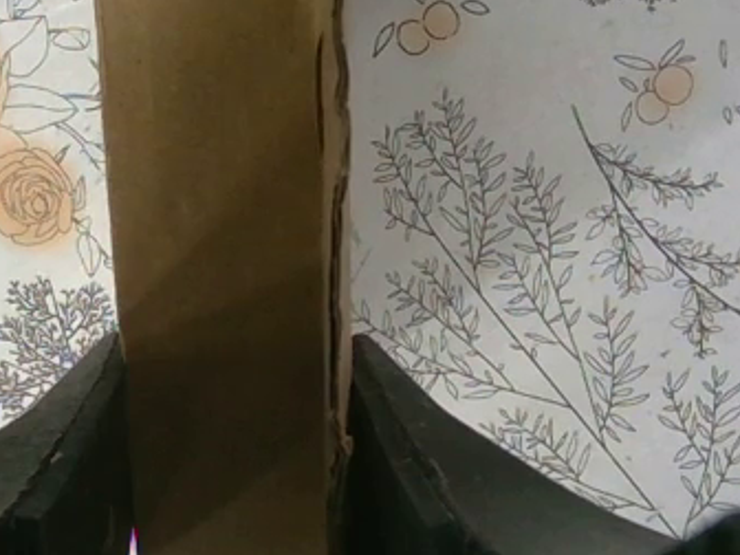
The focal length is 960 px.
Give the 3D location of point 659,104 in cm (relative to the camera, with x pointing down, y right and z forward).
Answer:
(-4.4, 7.3, 25.2)

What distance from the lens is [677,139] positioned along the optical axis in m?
0.254

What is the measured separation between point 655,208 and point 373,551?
6.88 inches

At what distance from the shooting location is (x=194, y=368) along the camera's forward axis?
0.405ft

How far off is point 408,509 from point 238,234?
0.156 ft

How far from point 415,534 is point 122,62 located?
6.5 cm

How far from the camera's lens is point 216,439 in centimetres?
12.6

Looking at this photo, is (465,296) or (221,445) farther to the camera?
(465,296)

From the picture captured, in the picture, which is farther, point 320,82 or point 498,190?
point 498,190

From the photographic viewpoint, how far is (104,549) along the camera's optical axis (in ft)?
0.322

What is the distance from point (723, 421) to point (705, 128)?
8.1cm

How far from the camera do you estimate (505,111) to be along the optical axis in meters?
0.250

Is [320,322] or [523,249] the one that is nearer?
[320,322]

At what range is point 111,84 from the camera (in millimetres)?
112

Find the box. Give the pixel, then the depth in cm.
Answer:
[216,137], 11.5 cm

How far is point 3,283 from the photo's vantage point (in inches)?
10.07

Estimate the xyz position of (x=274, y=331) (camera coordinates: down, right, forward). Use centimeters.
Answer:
(0.7, -1.3, 12.3)

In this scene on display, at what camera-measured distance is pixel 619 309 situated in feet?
0.874
